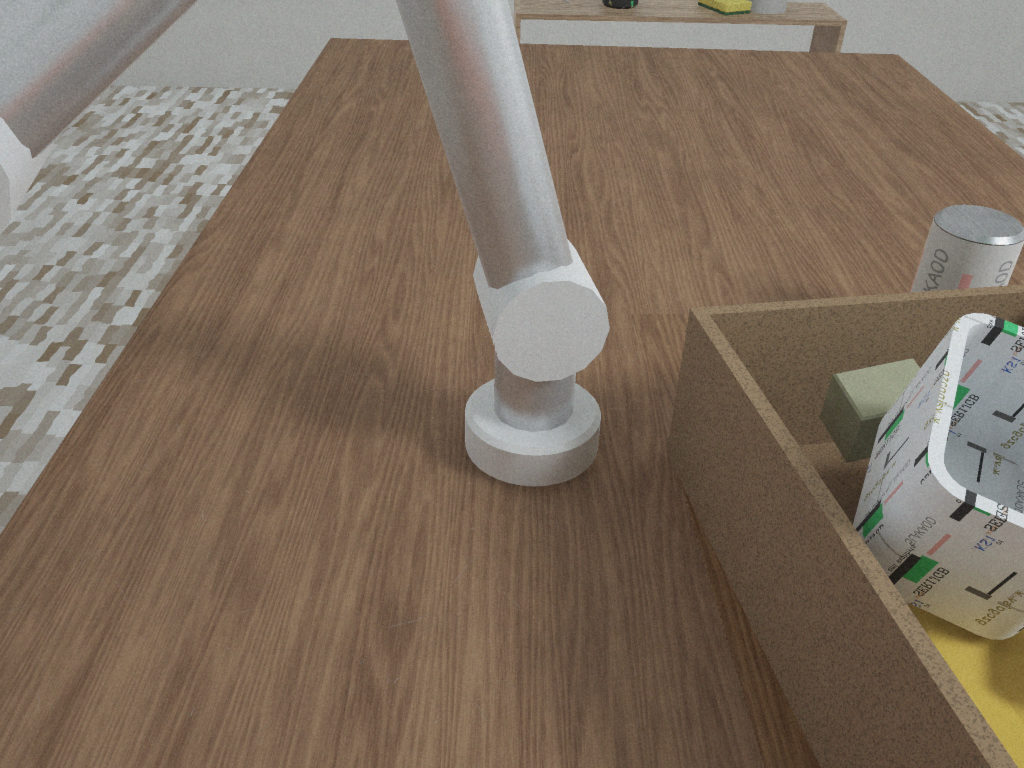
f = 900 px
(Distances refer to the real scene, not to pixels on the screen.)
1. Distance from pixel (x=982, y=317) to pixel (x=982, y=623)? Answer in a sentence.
The distance separating pixel (x=982, y=623) and pixel (x=982, y=317) is roughly 15.0 centimeters.
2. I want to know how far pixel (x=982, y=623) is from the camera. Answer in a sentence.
The depth at pixel (x=982, y=623) is 42.8 centimeters.
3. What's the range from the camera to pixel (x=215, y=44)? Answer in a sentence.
From the viewpoint of this photo, pixel (x=215, y=44) is 371.4 centimeters away.
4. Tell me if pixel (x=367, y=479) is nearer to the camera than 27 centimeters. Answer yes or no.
No.
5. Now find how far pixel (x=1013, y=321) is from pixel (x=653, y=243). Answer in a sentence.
The Euclidean distance from pixel (x=653, y=243) to pixel (x=1013, y=321) measures 37.4 centimeters.
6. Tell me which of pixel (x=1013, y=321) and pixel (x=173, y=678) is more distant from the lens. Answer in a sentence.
Comparing how far pixel (x=1013, y=321) and pixel (x=173, y=678) are from the camera, the farther is pixel (x=1013, y=321).
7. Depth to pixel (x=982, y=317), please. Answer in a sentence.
Pixel (x=982, y=317) is at a depth of 45.1 centimeters.
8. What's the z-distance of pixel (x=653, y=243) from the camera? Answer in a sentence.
Pixel (x=653, y=243) is at a depth of 91.5 centimeters.
